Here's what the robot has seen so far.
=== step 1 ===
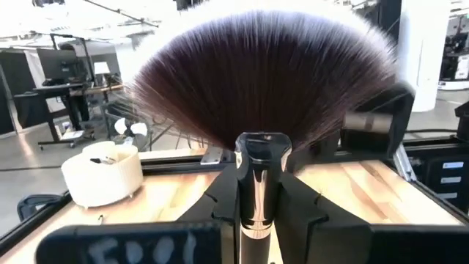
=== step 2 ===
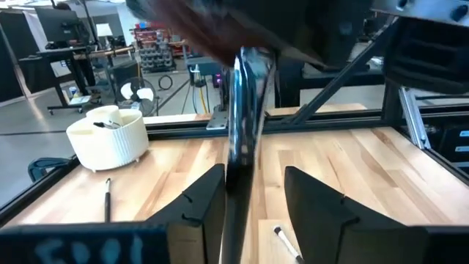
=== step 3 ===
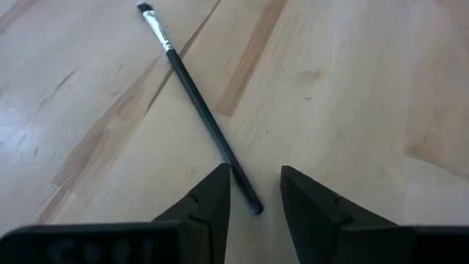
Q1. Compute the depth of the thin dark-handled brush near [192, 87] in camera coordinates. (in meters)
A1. 0.129

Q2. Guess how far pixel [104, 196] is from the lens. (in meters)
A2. 0.108

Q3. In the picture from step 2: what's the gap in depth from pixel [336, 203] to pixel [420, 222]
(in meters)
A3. 0.234

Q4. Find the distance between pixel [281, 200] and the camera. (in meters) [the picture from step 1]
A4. 0.082

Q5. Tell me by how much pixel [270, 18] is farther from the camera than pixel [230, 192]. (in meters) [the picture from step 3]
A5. 0.056

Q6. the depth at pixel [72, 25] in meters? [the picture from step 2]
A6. 3.363

